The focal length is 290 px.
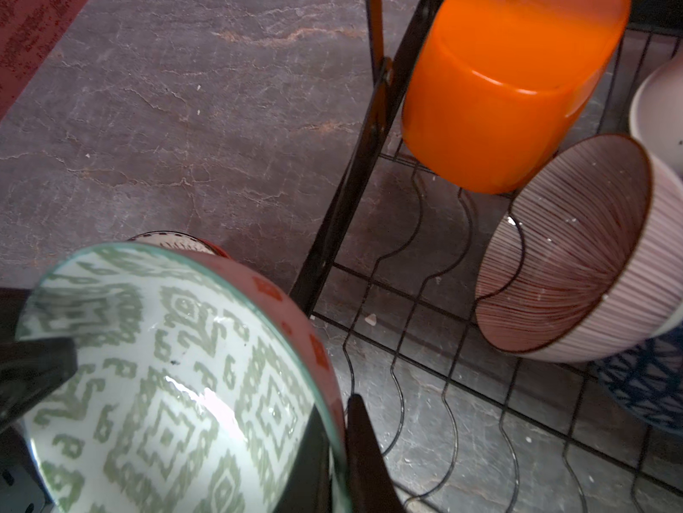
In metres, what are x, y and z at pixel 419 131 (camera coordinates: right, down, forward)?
(0.053, -0.080, 0.198)

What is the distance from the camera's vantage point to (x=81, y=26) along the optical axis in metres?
0.353

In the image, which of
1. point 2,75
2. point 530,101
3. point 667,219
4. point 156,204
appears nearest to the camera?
point 667,219

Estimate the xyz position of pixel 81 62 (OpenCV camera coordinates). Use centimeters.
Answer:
(-32.0, -22.2, 34.0)

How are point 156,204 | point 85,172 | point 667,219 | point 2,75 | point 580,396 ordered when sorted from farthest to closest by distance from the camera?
1. point 2,75
2. point 85,172
3. point 156,204
4. point 580,396
5. point 667,219

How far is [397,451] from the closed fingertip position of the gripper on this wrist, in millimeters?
140

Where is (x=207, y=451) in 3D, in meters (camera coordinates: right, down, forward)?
(-0.060, 0.081, 0.128)

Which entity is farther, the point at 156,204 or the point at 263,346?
the point at 156,204

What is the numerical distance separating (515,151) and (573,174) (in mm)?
37

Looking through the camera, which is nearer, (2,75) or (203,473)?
(203,473)

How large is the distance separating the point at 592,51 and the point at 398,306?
0.171 m

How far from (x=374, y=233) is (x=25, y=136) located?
1.414 ft

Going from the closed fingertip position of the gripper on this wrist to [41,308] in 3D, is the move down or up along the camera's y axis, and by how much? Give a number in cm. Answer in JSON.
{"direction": "up", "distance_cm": 3.4}

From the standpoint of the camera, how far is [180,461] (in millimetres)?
124

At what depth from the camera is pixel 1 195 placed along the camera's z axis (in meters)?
0.317

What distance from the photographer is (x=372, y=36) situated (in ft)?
0.425

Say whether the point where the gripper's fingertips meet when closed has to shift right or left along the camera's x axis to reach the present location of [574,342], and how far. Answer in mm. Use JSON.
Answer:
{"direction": "right", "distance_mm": 96}

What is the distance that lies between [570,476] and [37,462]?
26.5cm

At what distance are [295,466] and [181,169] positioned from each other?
11.55 inches

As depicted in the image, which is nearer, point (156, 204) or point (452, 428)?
point (452, 428)

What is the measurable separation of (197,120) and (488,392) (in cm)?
34.6

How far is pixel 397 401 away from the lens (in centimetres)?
21.1

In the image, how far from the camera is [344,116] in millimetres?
267

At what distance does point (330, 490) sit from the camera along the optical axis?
7.1cm

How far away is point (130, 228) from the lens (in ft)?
0.920

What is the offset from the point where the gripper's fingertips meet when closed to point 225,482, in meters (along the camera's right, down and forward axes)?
(-0.047, 0.041, 0.026)

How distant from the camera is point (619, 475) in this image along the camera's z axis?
6.87 inches
